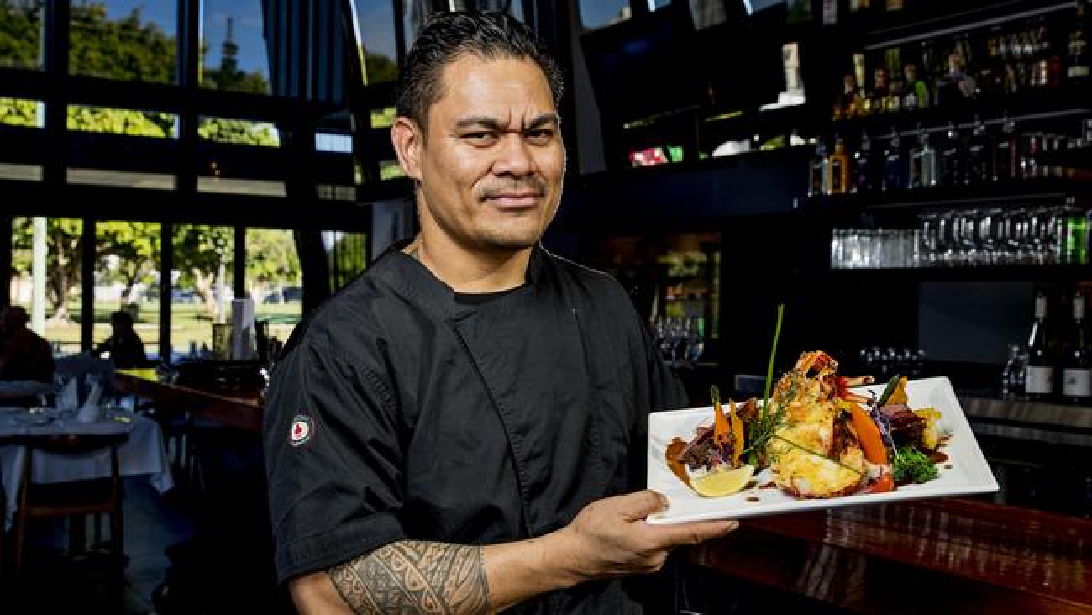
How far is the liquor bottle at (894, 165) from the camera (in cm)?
496.5
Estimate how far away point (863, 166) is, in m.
5.121
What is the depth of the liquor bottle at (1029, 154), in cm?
444.9
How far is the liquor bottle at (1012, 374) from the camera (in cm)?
461.3
